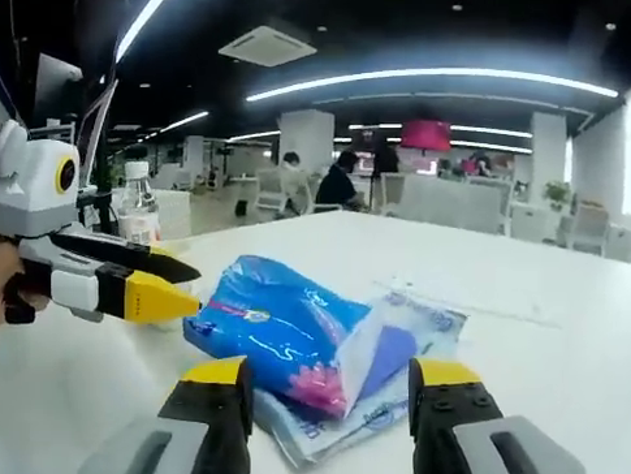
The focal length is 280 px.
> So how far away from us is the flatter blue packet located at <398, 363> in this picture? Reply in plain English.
Relative to the camera, the flatter blue packet located at <398, 363> sits at a depth of 0.21 metres.
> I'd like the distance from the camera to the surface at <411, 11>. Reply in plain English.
The camera sees the surface at <411, 11> at a depth of 2.08 metres.
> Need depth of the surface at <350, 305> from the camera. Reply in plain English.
The camera is separated from the surface at <350, 305> by 0.19 metres.
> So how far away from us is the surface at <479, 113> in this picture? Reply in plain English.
The depth at the surface at <479, 113> is 4.34 metres.
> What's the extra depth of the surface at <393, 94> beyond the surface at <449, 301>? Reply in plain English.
How much farther the surface at <393, 94> is than the surface at <449, 301> from the camera: 4.39 metres.
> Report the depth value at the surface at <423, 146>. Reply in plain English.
The surface at <423, 146> appears at a camera distance of 3.01 metres.
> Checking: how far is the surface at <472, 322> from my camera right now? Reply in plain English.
From where the picture was taken, the surface at <472, 322> is about 0.29 metres away.
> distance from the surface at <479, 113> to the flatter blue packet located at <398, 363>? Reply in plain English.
As the crow flies, the surface at <479, 113> to the flatter blue packet located at <398, 363> is 5.77 metres.
